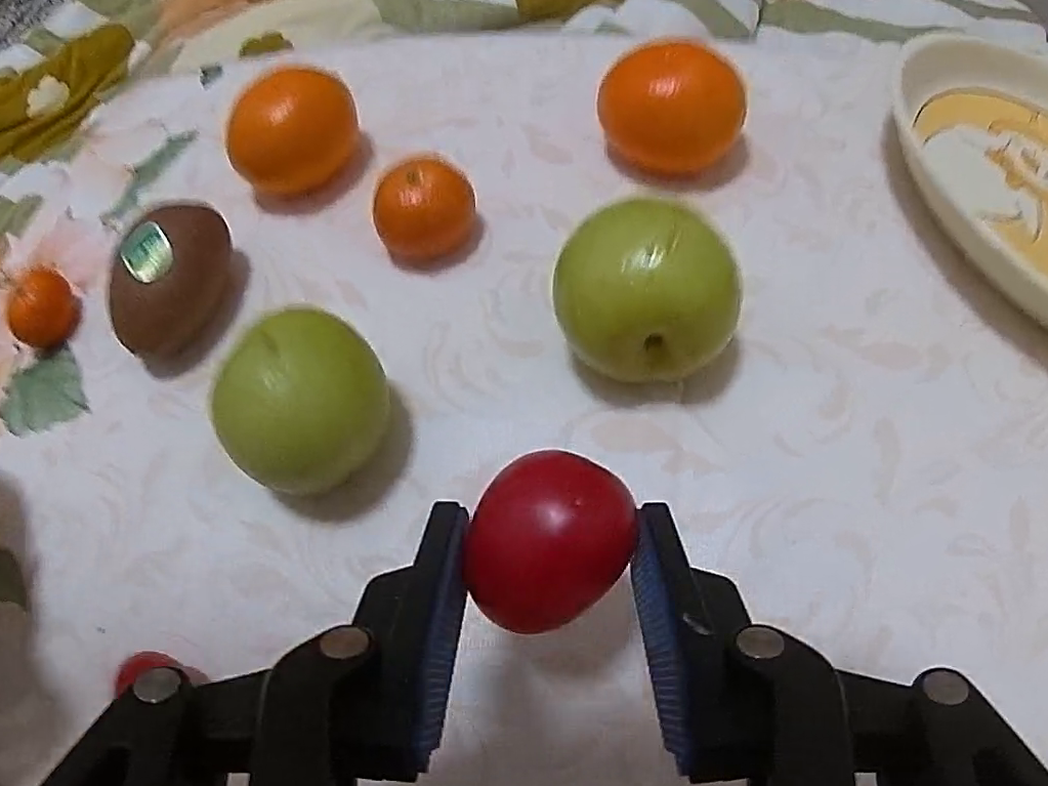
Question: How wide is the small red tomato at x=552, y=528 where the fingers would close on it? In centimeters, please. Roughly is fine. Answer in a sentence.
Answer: The width of the small red tomato at x=552, y=528 is 3 cm.

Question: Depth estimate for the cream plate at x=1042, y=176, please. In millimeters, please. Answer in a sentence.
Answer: The cream plate at x=1042, y=176 sits 225 mm from the camera.

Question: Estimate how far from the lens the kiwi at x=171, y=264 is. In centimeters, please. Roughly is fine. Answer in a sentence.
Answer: The kiwi at x=171, y=264 has a depth from the camera of 19 cm.

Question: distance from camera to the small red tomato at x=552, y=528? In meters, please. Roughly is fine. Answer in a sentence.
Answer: The small red tomato at x=552, y=528 has a depth from the camera of 0.10 m.

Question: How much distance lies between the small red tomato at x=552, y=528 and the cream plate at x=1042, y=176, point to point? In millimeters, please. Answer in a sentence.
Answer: The straight-line distance between the small red tomato at x=552, y=528 and the cream plate at x=1042, y=176 is 295 mm.

